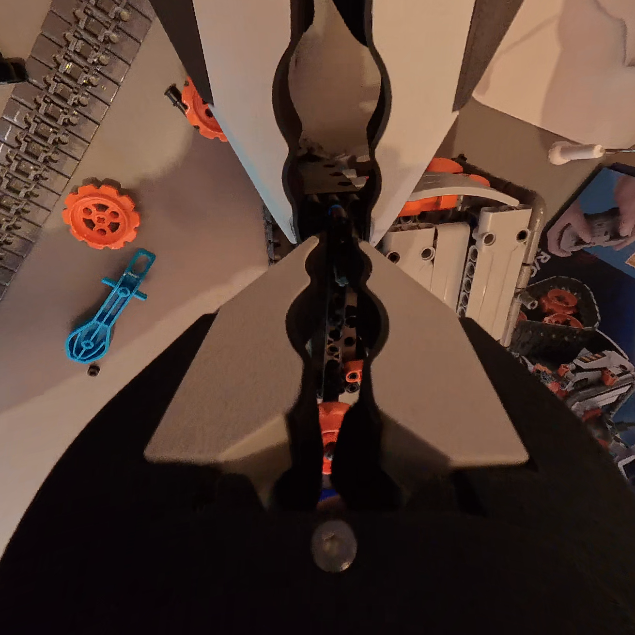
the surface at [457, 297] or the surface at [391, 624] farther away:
surface at [457, 297]
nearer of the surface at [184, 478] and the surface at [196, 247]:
surface at [184, 478]
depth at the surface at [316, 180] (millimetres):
166
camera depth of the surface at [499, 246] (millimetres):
164
